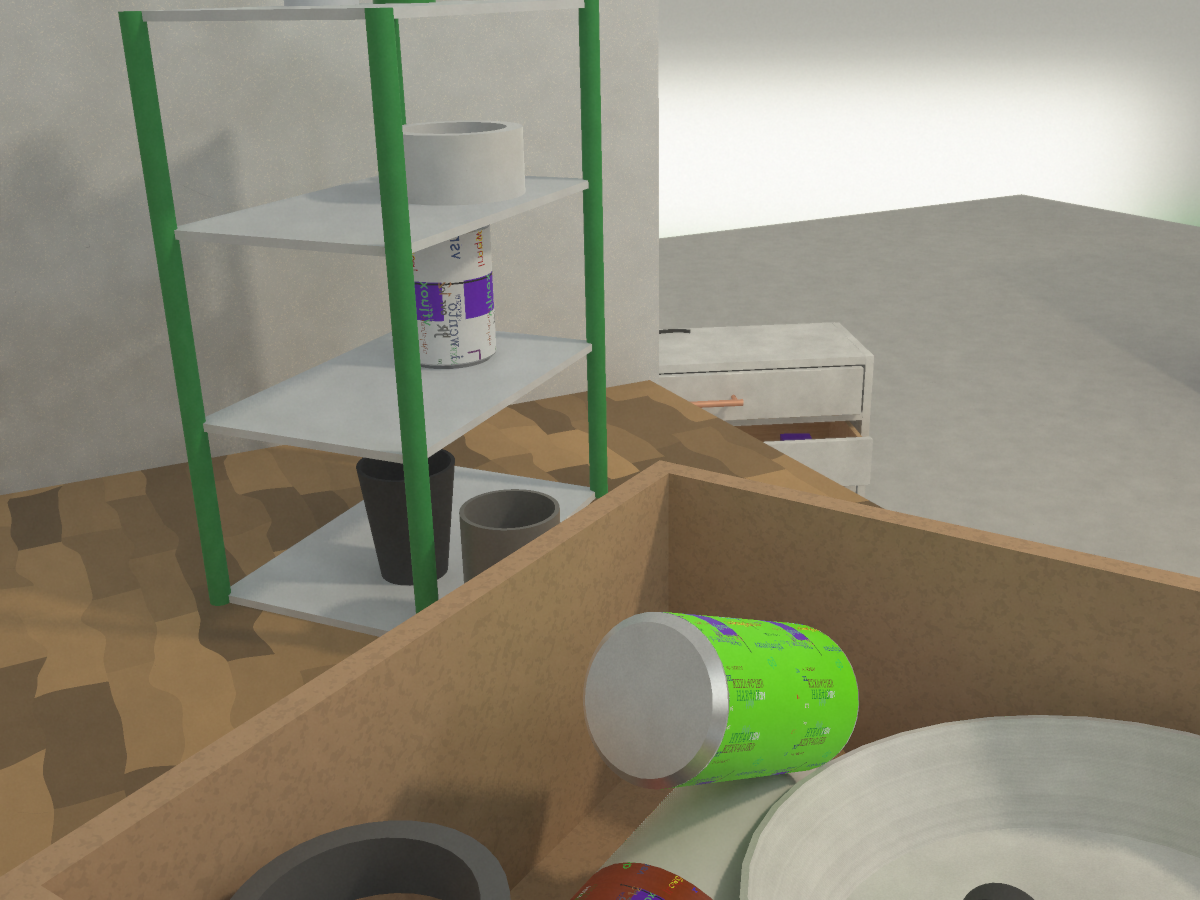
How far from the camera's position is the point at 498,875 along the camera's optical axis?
1.297 feet

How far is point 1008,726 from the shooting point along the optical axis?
1.784 feet

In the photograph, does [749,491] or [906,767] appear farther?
[749,491]

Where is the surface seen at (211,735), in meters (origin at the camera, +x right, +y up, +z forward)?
(-0.234, -0.172, 0.717)

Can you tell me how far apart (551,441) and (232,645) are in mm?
433

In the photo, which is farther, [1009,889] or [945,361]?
[945,361]

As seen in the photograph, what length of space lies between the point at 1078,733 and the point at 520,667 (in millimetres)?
254

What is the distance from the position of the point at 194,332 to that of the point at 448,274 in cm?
33.1

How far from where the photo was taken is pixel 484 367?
0.931 metres

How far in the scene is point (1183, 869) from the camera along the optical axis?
1.608ft

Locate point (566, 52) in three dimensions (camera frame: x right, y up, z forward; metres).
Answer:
(-0.033, 0.393, 1.178)

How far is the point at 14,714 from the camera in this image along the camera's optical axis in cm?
74.2

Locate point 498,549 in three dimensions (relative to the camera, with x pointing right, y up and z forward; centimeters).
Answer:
(-6.4, -6.3, 75.4)

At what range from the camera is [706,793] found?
515 millimetres

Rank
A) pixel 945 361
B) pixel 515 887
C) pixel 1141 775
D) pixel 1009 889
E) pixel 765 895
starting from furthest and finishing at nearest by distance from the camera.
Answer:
pixel 945 361 → pixel 515 887 → pixel 1141 775 → pixel 765 895 → pixel 1009 889

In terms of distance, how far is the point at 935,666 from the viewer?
1.938 feet

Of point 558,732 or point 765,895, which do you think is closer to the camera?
point 765,895

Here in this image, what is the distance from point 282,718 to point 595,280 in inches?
23.38

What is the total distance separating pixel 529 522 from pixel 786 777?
1.065 ft

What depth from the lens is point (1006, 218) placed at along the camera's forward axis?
576.5 centimetres

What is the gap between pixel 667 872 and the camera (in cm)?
46.8

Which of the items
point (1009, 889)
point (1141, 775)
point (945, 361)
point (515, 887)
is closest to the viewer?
point (1009, 889)

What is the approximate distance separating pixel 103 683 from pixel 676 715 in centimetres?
48.7
